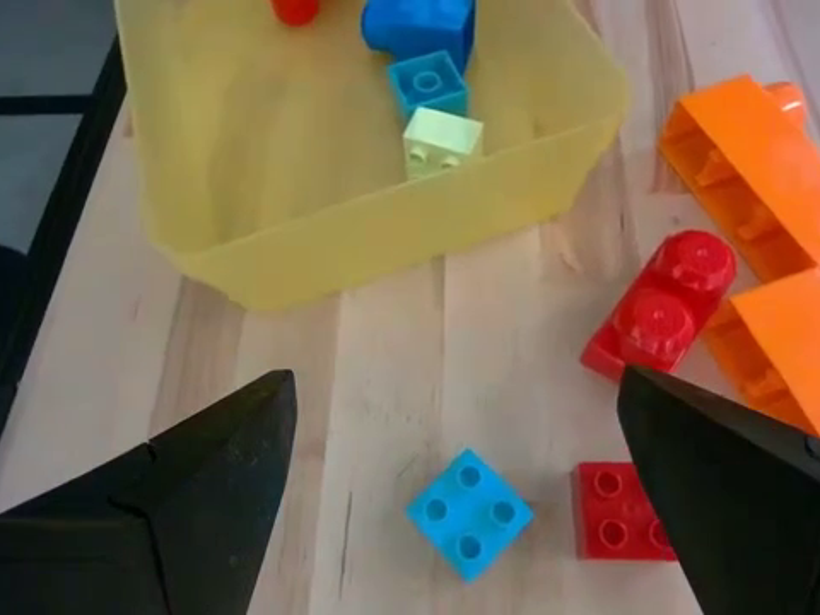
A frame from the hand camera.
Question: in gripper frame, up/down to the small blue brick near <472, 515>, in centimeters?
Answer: down by 7.7

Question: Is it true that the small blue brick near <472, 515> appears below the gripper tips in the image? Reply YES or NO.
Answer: YES.

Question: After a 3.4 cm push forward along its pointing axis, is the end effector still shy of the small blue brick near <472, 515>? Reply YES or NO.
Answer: YES.

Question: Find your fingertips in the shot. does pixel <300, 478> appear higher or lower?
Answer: Lower.

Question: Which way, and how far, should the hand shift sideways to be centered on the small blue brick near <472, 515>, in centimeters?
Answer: right by 0.8

